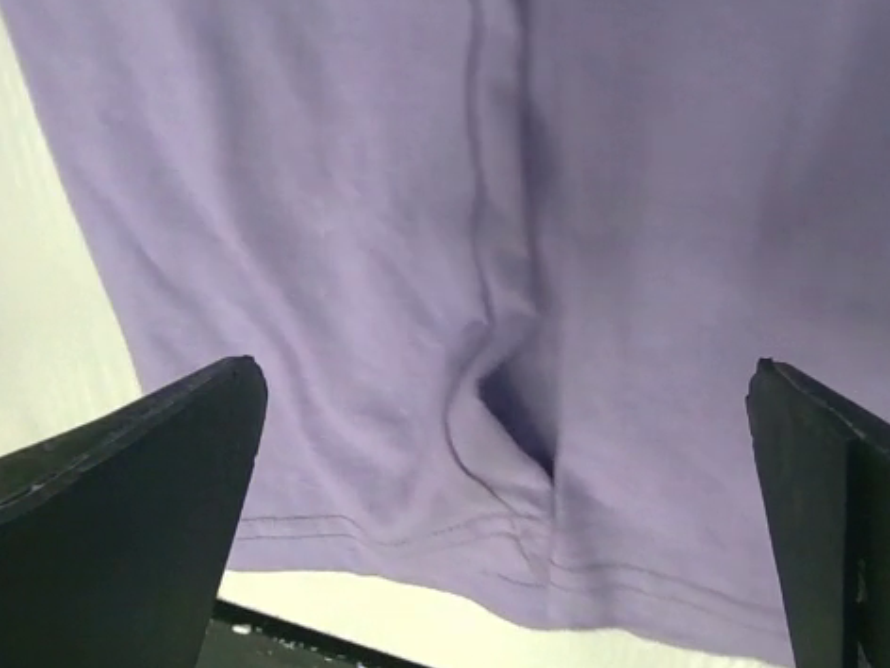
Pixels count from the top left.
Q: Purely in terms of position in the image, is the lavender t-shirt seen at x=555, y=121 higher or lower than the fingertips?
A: higher
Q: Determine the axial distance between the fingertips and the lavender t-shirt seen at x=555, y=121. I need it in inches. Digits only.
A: 1.9
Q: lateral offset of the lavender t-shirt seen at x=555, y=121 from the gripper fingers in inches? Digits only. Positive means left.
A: -0.4
